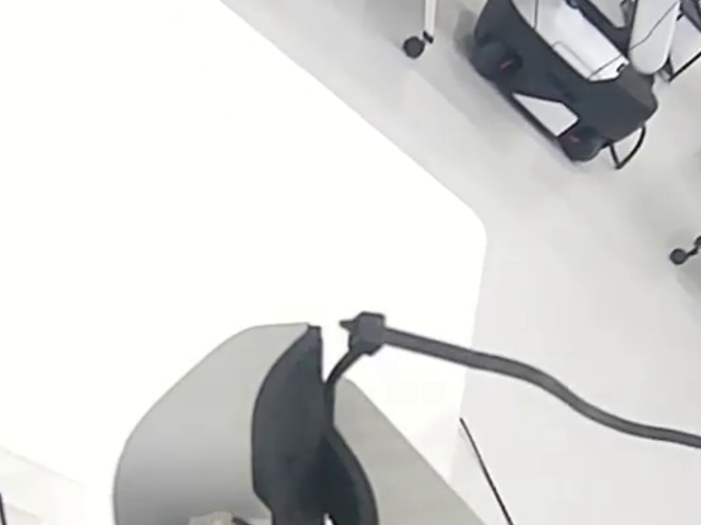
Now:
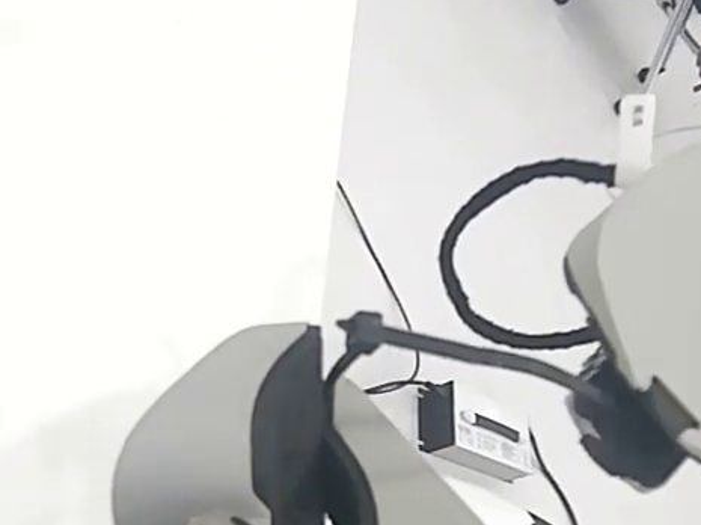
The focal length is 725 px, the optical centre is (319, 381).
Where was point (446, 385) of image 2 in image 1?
out of view
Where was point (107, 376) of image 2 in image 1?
out of view
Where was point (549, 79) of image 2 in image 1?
[671, 332]
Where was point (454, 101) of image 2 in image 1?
[576, 350]
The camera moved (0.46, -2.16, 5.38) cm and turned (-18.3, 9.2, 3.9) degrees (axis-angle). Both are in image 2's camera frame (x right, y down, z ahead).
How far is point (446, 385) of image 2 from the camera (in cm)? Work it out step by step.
Match in image 1: out of view, so can't triangulate
Depth ≈ 139.9 cm
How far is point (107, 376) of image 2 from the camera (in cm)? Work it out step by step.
Match in image 1: out of view, so can't triangulate
Depth ≈ 33.0 cm
